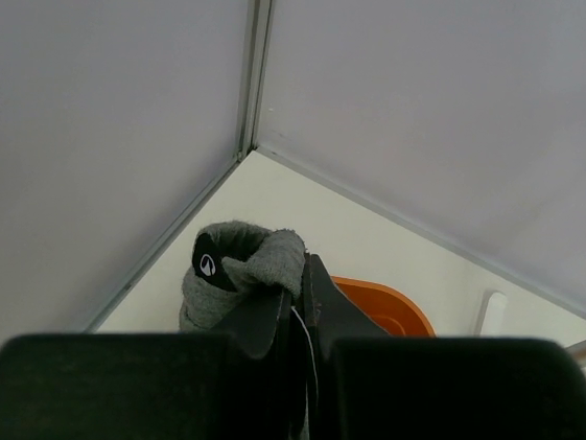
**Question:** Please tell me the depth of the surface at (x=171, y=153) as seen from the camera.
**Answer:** 596mm, roughly.

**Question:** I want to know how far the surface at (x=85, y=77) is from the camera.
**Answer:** Approximately 376mm.

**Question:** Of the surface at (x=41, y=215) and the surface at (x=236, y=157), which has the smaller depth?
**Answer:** That would be the surface at (x=41, y=215).

